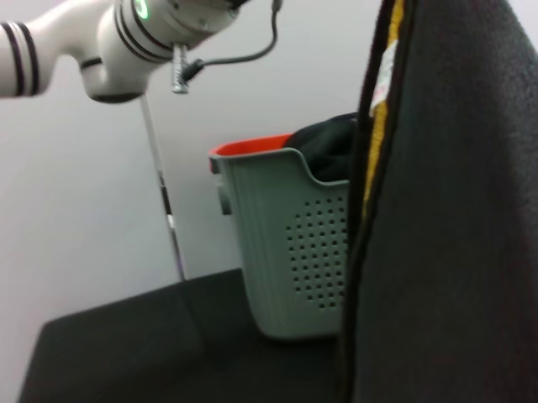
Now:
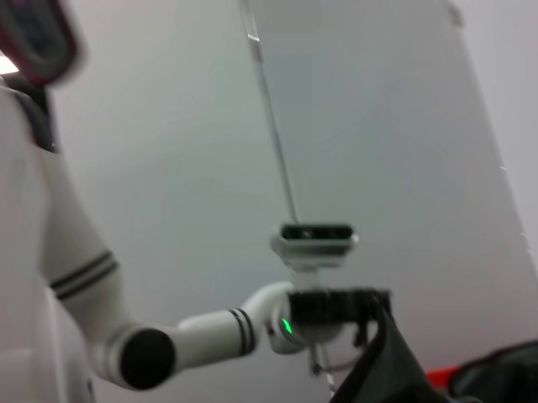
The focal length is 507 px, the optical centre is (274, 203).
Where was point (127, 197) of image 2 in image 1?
out of view
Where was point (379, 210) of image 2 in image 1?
out of view
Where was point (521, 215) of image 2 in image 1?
out of view
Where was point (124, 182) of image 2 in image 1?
out of view
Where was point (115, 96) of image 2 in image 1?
out of view
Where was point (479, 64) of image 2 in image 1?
out of view
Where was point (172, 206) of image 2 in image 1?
out of view
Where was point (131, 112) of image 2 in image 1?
out of view
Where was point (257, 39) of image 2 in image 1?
out of view
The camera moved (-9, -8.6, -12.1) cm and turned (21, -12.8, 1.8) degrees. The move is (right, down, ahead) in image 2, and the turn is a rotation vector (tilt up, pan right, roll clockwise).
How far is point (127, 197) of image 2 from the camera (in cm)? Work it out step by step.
In image 1: out of view, so can't triangulate
Estimated depth ≈ 90.7 cm
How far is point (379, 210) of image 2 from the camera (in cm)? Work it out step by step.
In image 1: out of view, so can't triangulate
Estimated depth ≈ 92.1 cm
